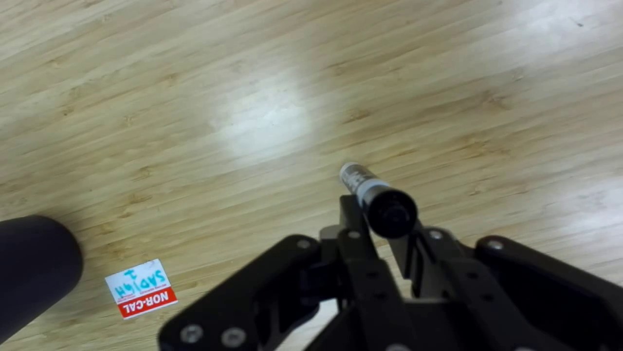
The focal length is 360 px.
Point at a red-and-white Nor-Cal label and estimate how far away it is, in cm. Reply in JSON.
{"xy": [139, 285], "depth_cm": 28.0}
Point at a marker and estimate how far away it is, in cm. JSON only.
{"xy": [388, 206], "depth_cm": 13.6}
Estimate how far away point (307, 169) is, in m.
0.244
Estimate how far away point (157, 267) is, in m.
0.275
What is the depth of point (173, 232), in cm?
26.7
